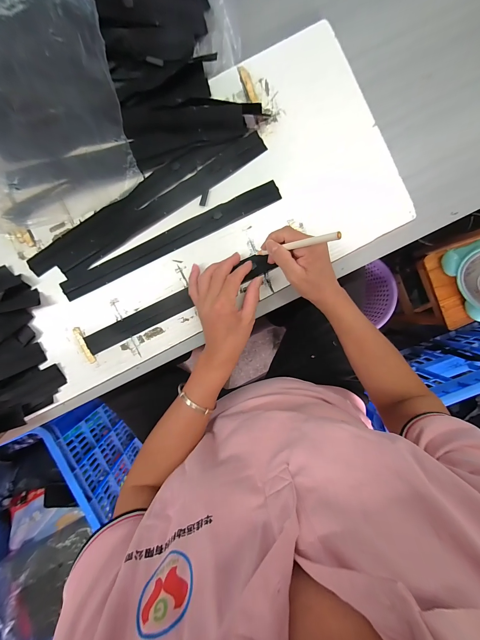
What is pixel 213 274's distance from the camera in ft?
1.148

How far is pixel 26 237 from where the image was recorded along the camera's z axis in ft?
1.230

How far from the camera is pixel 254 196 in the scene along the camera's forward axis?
386 mm

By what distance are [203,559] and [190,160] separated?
45.2cm

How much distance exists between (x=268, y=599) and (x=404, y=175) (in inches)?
20.44

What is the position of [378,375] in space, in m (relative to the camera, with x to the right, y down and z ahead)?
(0.200, 0.080, 0.371)

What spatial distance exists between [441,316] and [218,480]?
0.778m

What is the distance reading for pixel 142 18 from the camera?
331mm

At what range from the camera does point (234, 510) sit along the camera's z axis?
0.230 metres

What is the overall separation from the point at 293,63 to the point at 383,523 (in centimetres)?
55.1

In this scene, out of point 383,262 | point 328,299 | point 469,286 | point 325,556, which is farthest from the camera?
point 383,262

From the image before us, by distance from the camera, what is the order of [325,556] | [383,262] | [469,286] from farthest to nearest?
[383,262]
[469,286]
[325,556]

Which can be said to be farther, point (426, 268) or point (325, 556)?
point (426, 268)

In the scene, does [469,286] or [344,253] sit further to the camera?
[469,286]

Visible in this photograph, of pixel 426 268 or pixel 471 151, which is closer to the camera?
pixel 471 151

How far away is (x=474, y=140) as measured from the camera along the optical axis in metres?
0.399

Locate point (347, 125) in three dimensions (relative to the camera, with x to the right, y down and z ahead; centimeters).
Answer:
(15.8, -28.6, 37.8)

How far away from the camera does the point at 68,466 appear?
0.561 metres

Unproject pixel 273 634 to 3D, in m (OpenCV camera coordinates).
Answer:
(0.019, 0.172, 0.141)

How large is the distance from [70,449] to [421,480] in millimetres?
691

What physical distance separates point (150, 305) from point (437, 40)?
22.96 inches

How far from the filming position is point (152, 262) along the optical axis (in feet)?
1.278

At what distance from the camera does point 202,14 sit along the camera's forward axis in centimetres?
35.0
